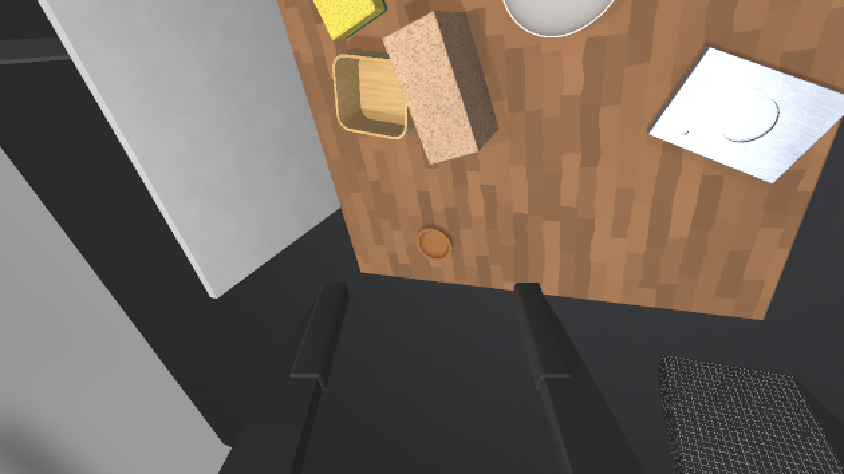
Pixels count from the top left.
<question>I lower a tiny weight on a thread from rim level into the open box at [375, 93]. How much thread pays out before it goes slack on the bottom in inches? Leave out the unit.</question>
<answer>2.1</answer>
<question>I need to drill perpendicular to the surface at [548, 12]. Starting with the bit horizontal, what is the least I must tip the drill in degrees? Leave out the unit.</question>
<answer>49</answer>
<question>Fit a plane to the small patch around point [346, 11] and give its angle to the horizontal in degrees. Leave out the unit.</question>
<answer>0</answer>
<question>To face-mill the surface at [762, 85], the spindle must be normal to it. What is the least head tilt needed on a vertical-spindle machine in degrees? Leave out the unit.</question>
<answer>0</answer>
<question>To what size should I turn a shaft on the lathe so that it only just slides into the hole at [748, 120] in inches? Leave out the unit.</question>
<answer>1.7</answer>
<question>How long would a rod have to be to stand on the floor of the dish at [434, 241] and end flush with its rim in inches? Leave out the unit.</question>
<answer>0.3</answer>
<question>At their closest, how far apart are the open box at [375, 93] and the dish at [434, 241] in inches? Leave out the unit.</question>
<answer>5.9</answer>
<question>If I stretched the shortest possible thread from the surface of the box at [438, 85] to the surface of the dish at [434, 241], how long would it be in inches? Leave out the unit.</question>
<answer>5.4</answer>
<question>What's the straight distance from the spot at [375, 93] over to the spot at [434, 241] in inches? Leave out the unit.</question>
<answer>9.2</answer>
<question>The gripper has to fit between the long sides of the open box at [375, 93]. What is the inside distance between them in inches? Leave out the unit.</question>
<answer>3.2</answer>
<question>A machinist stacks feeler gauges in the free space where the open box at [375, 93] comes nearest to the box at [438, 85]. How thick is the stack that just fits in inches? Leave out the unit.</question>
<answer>0.3</answer>
